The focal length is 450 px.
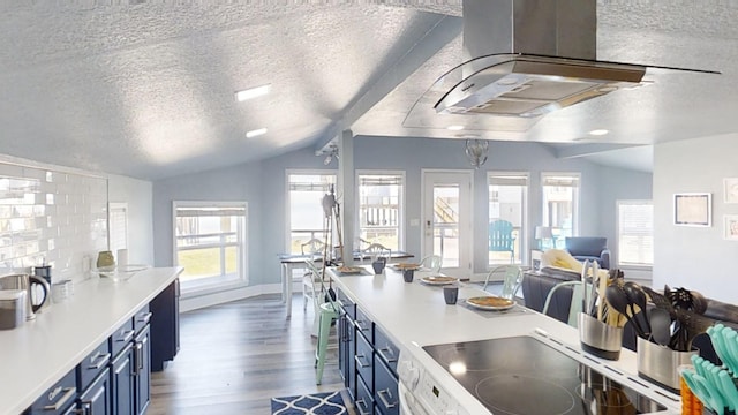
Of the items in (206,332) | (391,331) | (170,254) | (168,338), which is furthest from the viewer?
(170,254)

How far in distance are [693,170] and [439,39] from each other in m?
5.13

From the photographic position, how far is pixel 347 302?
317 cm

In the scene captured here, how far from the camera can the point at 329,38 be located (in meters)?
2.27

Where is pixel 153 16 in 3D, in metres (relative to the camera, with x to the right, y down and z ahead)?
(-0.71, -0.63, 1.47)

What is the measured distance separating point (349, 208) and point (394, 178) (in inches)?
123

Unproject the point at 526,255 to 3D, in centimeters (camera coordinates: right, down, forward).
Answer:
(297, 90, 846)

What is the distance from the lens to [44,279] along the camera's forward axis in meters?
2.46

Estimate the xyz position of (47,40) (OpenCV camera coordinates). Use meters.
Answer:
(-0.99, -0.51, 1.38)

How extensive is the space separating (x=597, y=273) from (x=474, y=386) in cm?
62

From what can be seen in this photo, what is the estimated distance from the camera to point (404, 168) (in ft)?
25.8

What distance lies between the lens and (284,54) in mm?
2322

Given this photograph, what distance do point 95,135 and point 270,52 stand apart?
1.28 meters

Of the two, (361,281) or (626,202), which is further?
(626,202)

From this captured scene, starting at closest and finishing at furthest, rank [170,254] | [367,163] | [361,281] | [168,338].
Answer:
[361,281]
[168,338]
[170,254]
[367,163]

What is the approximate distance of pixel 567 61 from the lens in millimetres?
1274

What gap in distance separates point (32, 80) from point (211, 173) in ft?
16.8

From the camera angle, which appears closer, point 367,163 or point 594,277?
point 594,277

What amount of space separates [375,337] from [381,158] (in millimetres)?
5633

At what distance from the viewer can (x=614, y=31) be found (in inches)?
78.3

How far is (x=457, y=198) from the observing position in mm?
8188

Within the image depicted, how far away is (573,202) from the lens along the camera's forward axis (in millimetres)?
8773

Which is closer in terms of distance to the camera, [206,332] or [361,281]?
[361,281]
